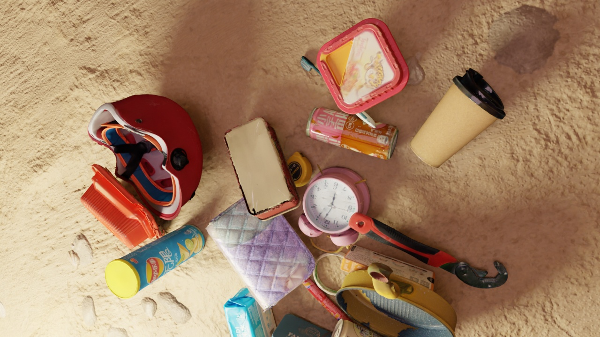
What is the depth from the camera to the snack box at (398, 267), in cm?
74.0
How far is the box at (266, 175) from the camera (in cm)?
75.3
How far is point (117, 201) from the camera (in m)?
0.83
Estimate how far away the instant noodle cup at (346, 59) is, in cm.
66.7
